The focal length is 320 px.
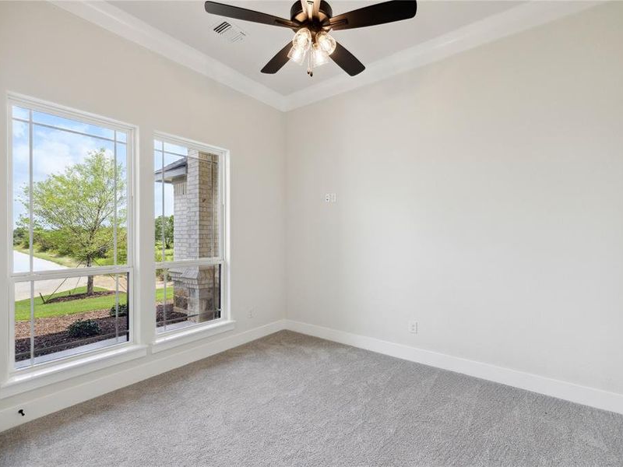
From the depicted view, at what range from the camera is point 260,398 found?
99.5 inches

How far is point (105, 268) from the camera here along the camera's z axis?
9.04 feet

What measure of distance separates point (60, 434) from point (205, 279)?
1.71 m

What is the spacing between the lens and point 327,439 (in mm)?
2027

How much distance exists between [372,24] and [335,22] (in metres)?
0.23

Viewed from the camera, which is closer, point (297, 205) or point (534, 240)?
point (534, 240)

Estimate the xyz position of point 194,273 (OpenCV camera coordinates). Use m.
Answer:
(-1.26, 0.43, 3.45)

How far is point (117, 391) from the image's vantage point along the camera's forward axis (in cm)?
268

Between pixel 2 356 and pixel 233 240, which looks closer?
pixel 2 356

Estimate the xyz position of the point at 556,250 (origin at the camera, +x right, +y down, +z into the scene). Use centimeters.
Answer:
(196, 13, 246)

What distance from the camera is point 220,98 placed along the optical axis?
355cm

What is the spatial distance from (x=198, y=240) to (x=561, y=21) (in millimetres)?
3806

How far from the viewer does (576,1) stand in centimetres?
235

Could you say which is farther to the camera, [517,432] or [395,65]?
[395,65]

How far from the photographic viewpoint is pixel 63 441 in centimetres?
205

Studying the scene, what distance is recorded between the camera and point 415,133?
3199 millimetres

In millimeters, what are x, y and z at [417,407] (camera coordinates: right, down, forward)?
(800, 1314, 2361)

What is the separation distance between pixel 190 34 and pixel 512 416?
413 cm

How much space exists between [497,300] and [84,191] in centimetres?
362

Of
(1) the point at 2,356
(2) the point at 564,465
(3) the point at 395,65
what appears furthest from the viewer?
(3) the point at 395,65

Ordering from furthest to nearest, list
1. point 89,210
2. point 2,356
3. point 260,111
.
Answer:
1. point 260,111
2. point 89,210
3. point 2,356

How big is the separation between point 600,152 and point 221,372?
364cm

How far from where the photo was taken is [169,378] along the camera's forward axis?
2898mm
